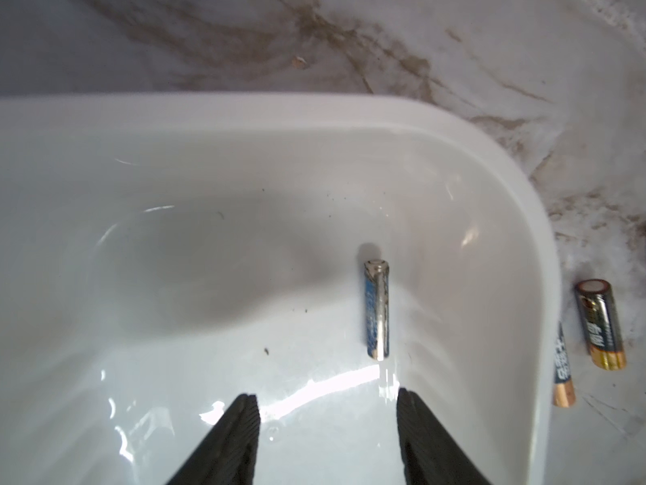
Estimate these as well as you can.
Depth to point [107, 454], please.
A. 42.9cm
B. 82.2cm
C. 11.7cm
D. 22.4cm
C
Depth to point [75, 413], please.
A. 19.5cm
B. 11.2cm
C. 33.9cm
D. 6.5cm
B
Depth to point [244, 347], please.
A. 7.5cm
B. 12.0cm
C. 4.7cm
B
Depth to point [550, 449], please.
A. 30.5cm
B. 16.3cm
B
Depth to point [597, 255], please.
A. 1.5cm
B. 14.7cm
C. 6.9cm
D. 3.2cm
B
